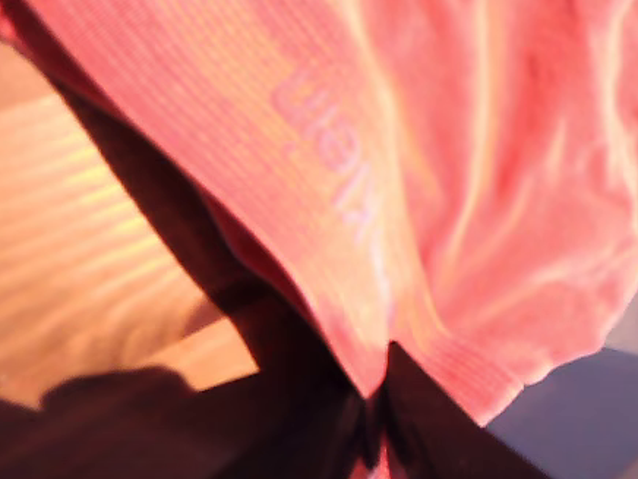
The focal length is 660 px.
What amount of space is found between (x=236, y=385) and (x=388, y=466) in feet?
0.097

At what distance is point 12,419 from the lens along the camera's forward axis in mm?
96

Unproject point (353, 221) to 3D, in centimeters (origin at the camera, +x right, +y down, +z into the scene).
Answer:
(0.6, -0.3, 11.0)

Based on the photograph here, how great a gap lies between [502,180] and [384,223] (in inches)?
1.34

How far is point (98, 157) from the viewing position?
0.312 ft

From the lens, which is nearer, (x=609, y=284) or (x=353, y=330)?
(x=353, y=330)

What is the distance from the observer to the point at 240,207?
99mm

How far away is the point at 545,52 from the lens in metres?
0.137

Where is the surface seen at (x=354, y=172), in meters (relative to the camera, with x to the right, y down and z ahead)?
(0.006, -0.011, 0.111)

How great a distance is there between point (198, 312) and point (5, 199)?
0.032 metres

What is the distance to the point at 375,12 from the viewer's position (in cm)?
11.5

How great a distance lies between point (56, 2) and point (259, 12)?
0.094ft

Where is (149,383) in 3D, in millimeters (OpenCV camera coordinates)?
(-26, 22, 105)

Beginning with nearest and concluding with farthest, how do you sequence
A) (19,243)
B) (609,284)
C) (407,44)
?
(19,243) < (407,44) < (609,284)

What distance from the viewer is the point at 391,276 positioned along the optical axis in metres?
0.118

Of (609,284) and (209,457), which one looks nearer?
(209,457)

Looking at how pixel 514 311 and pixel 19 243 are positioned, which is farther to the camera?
pixel 514 311

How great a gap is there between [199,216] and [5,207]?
26mm

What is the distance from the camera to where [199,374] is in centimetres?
10.9

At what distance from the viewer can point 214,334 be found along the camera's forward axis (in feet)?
0.354

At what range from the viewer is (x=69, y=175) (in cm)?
9.4

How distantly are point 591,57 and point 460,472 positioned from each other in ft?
0.324

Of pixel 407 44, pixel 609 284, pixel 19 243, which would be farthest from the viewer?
pixel 609 284
